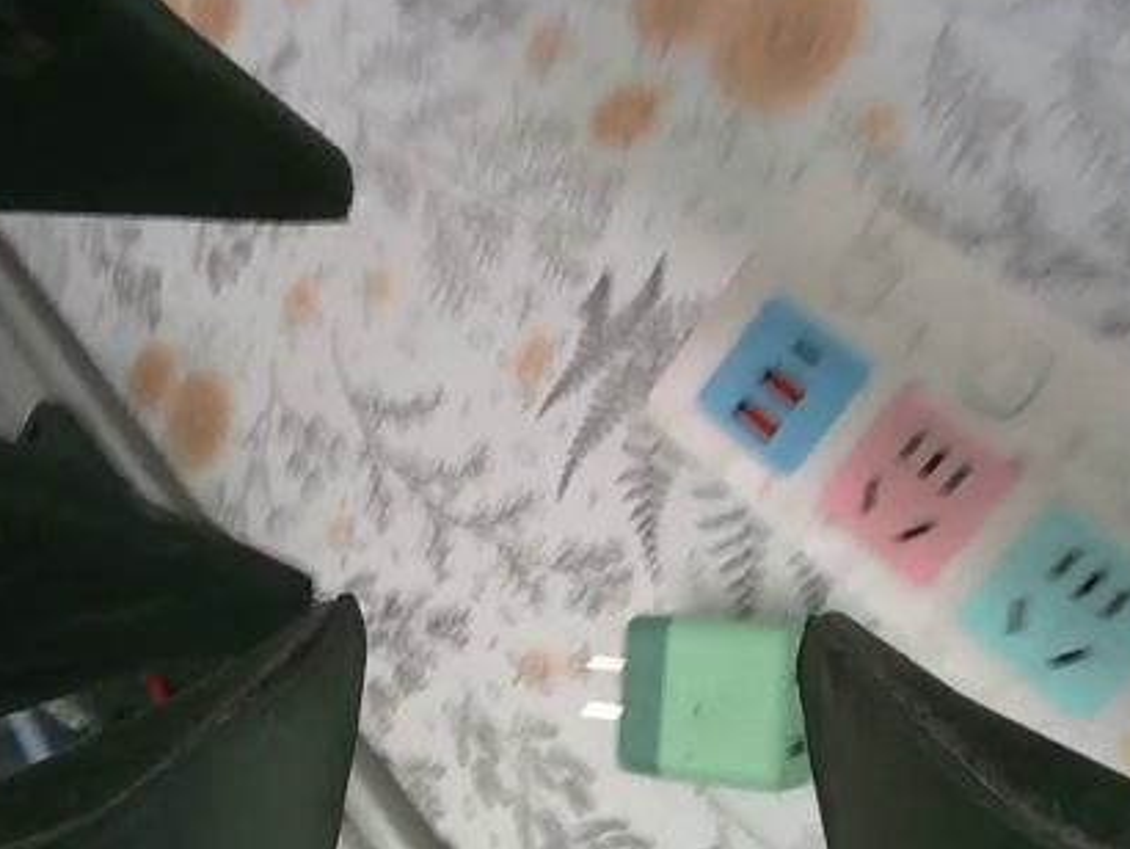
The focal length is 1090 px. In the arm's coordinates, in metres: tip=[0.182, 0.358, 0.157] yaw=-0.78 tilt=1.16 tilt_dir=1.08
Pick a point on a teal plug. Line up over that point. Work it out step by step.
Teal plug: at (712, 704)
Spot straight below the gripper: (910, 672)
Error right in the image ≈ -0.042 m
Error up in the image ≈ -0.008 m
Image right, in the arm's axes = (cos(yaw), sin(yaw)) = (cos(-0.78), sin(-0.78)) = (0.711, -0.703)
Image up, in the arm's axes = (-sin(yaw), cos(yaw)) = (0.703, 0.711)
Move = error right × image right + error up × image up = -0.042 × (0.711, -0.703) + (-0.008) × (0.703, 0.711) = (-0.035, 0.024) m
Goal = tip + move = (0.182, 0.358) + (-0.035, 0.024) = (0.147, 0.382) m
Distance to move = √((-0.035)² + 0.024²) = 0.042 m
Already lined up (within 0.02 m)? 0.042 ≥ 0.02, so no
